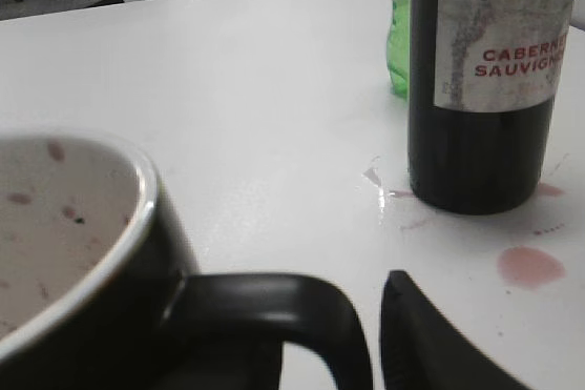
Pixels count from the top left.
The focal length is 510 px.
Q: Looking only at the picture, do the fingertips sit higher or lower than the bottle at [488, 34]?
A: lower
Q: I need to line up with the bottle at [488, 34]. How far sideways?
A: right by 5.4 cm
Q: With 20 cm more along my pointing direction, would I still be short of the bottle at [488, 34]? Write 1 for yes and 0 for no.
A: 0
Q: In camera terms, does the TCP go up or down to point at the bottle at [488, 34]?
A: up
